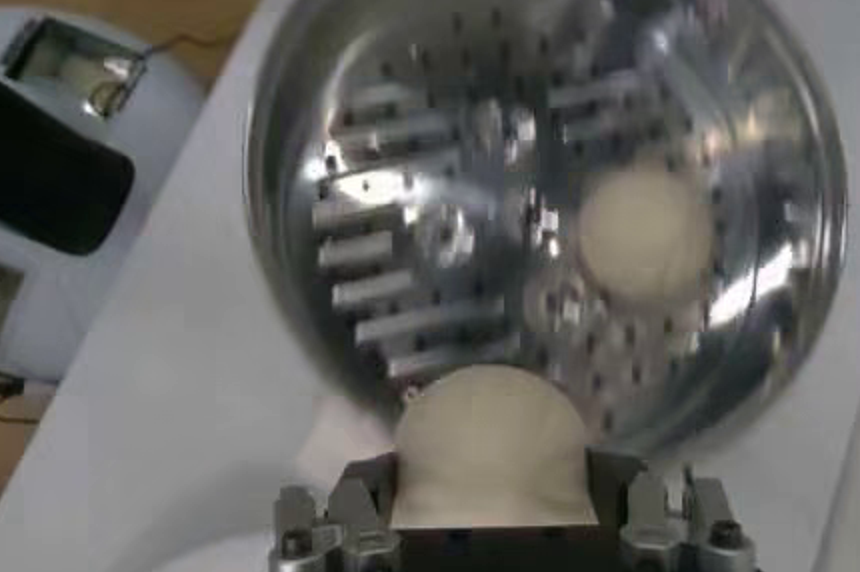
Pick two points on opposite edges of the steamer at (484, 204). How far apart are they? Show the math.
Physical size ≈ 29.0 cm
Edge pixels: (249, 204), (845, 204)
Size in pixels = 845 - 249 = 596 px
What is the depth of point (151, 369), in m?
0.48
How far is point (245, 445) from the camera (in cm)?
48.4
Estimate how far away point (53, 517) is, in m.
0.46
